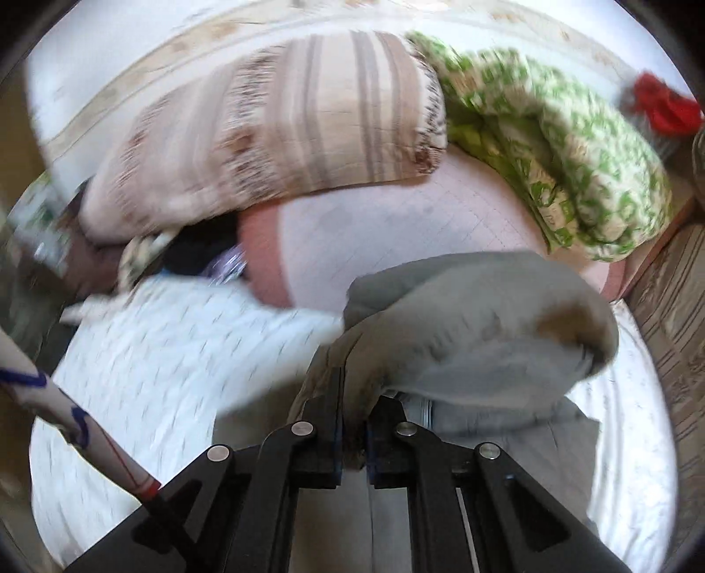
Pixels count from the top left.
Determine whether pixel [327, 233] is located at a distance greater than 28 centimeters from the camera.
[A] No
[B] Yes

[B] Yes

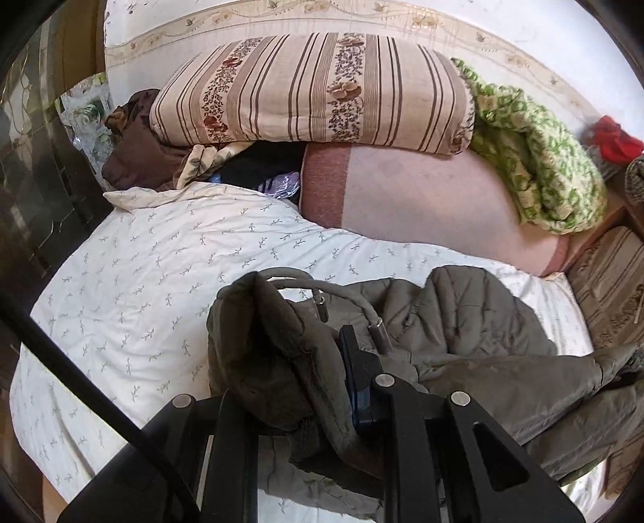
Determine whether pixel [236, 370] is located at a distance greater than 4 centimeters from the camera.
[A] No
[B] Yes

[B] Yes

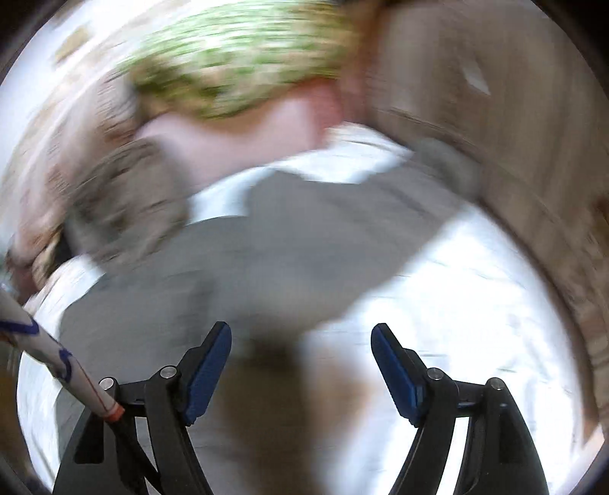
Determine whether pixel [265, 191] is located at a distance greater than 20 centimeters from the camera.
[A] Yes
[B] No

[A] Yes

